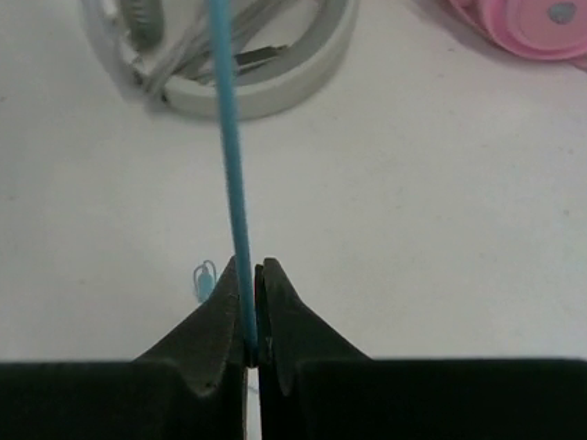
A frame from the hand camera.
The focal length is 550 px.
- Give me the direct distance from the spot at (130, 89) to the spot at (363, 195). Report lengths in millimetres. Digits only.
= 192
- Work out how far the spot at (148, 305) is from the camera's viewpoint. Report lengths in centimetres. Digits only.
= 32.3
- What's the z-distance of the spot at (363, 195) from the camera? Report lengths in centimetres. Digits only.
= 36.0
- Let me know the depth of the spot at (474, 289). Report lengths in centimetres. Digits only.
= 33.0
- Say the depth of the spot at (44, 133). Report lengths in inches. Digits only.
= 15.0
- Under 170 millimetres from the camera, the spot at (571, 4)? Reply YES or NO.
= NO
